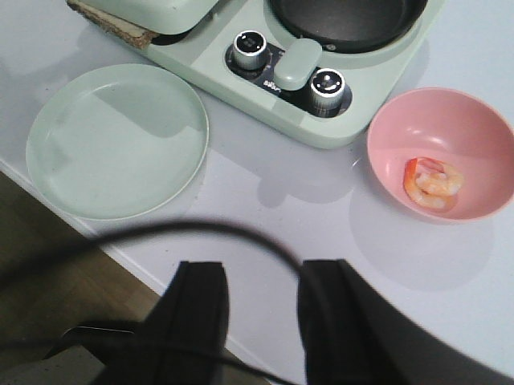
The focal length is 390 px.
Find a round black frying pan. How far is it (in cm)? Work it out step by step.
Position in the image: (345, 26)
Endpoints: (284, 26), (411, 26)
Span in pixels = 411 - 284 = 127 px
True span ≈ 12.3 cm
Depth = focal length · true span / span in pixels = 390 · 12.3 / 127 = 37.8 cm
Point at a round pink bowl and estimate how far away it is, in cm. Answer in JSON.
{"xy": [443, 124], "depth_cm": 39.8}
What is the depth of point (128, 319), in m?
1.122
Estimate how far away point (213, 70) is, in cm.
39.1
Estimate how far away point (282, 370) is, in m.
0.337
